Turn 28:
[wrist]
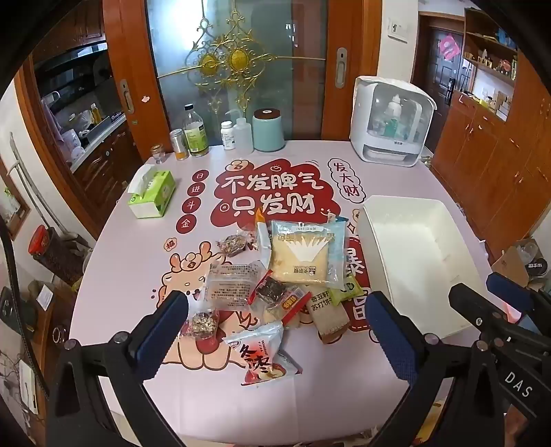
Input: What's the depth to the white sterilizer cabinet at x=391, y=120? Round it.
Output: 54 cm
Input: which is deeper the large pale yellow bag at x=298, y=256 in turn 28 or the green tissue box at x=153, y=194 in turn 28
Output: The green tissue box
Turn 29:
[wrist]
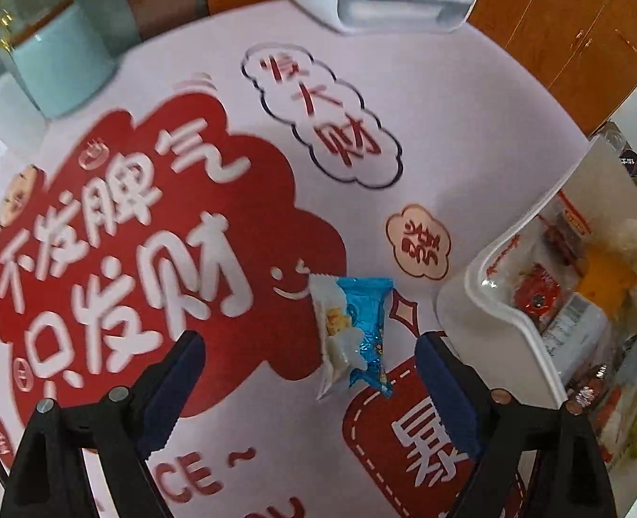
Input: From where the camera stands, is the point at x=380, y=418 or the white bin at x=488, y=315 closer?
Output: The white bin at x=488, y=315
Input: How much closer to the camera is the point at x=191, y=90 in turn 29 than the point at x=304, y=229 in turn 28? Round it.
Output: 16 cm
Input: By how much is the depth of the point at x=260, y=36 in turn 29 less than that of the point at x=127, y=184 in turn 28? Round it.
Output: 123 cm
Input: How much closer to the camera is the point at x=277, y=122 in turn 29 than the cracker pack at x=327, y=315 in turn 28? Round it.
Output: 12 cm
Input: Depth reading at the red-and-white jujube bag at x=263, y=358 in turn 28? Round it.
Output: 26 cm
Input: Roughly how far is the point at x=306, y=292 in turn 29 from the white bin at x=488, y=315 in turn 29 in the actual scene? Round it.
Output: 11 cm
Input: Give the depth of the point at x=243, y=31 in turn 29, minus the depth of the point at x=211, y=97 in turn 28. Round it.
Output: -37 cm
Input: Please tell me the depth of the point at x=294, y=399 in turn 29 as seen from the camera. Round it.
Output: 16 cm
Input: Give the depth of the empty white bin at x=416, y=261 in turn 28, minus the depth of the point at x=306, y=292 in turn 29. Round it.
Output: 23 cm
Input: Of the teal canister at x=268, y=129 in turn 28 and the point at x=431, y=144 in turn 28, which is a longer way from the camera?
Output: The point at x=431, y=144 in turn 28
